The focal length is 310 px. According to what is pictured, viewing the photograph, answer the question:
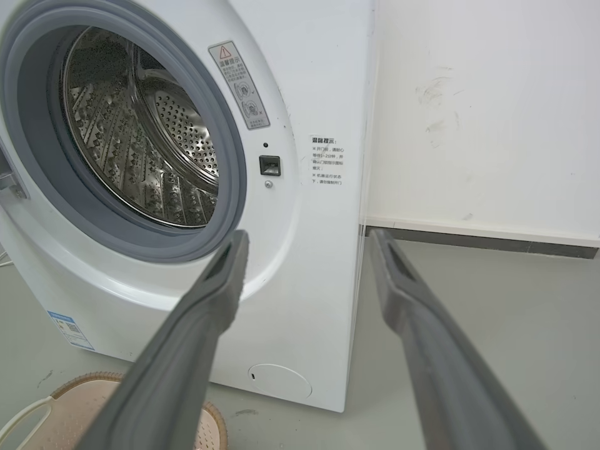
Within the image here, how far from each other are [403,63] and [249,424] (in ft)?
2.776

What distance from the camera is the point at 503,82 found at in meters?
0.700

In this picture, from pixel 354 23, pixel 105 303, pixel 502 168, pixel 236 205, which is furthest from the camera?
pixel 502 168

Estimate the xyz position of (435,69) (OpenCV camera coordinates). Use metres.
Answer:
(0.325, -0.374, 0.722)

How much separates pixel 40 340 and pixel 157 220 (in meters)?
0.514

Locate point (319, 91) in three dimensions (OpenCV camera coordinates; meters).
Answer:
(0.016, -0.114, 0.260)

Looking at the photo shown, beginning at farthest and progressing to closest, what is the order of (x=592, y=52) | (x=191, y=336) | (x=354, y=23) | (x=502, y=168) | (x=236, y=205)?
1. (x=502, y=168)
2. (x=592, y=52)
3. (x=236, y=205)
4. (x=354, y=23)
5. (x=191, y=336)

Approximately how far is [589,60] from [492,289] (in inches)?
22.37

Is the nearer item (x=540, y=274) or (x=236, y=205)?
(x=236, y=205)

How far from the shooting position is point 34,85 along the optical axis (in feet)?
1.272

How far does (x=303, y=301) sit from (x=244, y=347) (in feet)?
0.548

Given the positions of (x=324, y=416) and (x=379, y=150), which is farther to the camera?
(x=379, y=150)

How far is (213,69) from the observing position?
29.1cm

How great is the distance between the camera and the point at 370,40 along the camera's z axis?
231 mm

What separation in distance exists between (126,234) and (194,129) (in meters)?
0.381

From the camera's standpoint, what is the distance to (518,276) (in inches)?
32.56

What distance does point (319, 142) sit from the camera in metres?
0.284

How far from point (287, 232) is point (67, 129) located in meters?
0.403

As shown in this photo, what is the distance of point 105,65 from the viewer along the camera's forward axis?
580 millimetres

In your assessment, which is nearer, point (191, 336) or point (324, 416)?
point (191, 336)

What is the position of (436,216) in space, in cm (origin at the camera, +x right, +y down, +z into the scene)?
(41.4, -2.6, 92.8)

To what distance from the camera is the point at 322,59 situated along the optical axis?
0.246 metres

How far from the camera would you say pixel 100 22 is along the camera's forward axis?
288 millimetres
